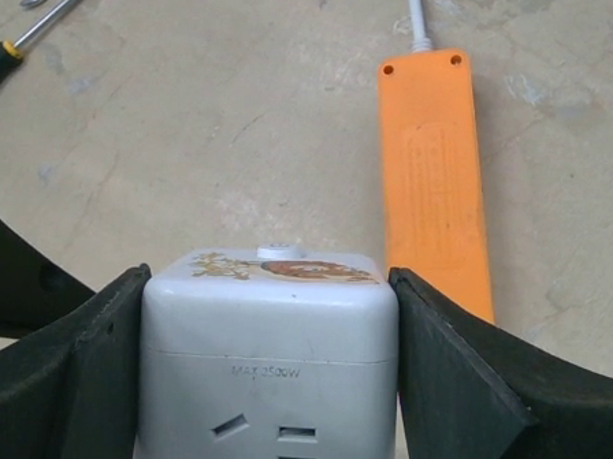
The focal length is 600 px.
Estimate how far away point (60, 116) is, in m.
0.441
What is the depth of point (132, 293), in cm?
12.5
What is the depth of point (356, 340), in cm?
11.9
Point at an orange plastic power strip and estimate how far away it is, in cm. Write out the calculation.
Pixel: (431, 168)
Endpoints: (384, 194), (480, 185)
Span in the image = sqrt((480 - 384)^2 + (194 - 185)^2) = 96 px
Real span ≈ 4.8 cm
Depth = focal length * real span / span in the image = 600 * 4.8 / 96 = 30.0 cm
